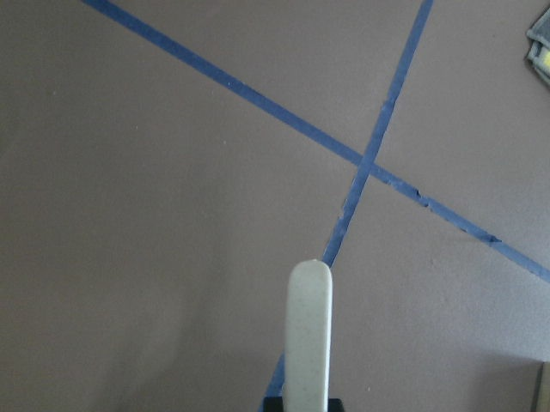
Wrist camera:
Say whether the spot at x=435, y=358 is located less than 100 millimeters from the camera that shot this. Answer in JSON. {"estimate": false}
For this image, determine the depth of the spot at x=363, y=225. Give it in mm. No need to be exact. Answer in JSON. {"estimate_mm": 286}
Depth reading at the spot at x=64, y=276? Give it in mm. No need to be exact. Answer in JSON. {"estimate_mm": 219}
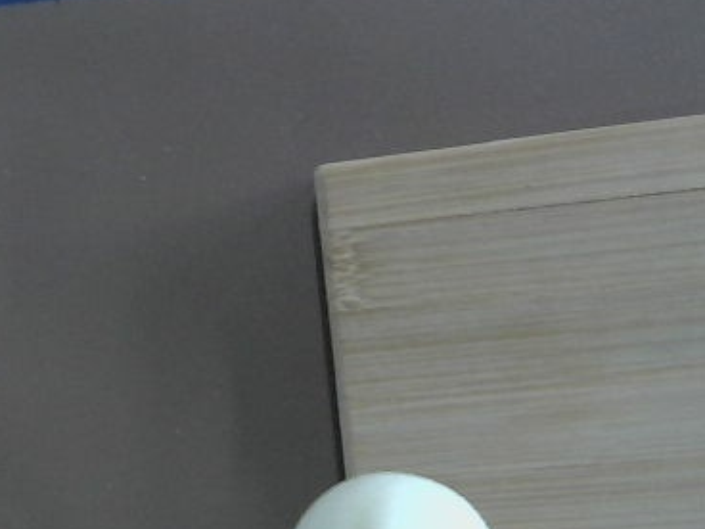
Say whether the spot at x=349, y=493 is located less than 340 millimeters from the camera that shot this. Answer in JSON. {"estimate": true}
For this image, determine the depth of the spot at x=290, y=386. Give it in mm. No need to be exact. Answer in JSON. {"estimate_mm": 279}
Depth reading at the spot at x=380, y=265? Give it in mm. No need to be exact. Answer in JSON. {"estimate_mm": 256}
